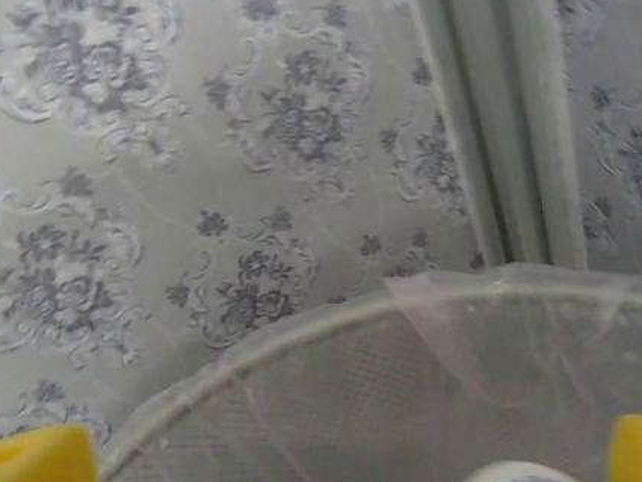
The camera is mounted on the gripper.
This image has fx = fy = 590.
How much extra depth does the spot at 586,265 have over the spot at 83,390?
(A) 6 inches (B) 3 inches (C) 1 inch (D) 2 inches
B
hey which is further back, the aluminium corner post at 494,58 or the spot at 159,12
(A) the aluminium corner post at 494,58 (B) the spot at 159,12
A
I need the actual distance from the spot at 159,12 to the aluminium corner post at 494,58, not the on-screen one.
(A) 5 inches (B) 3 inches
A
